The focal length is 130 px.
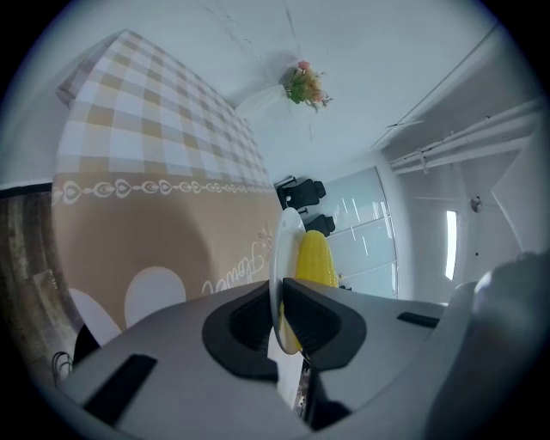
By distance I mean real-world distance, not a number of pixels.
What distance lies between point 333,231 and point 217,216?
2.74 m

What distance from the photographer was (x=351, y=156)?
202.4 centimetres

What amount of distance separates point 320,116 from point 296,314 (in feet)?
3.21

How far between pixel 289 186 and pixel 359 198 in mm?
1472

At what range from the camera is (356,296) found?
6.5 centimetres

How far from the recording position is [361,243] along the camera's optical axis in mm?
2532

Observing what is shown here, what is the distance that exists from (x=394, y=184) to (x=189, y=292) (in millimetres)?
3326

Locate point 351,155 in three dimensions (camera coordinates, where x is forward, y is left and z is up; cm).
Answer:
(195.8, -128.1, 108.3)

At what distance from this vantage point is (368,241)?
8.162ft

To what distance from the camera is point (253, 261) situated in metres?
0.26

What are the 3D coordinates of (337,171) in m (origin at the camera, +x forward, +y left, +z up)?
(2.391, -1.184, 0.936)

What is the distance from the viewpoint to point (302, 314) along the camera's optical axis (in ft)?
0.25

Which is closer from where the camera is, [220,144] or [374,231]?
[220,144]

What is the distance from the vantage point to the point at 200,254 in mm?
154

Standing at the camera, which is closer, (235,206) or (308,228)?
(235,206)

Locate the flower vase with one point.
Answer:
(303, 87)

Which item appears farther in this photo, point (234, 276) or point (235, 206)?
point (235, 206)

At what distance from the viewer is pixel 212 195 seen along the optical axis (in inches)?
8.29
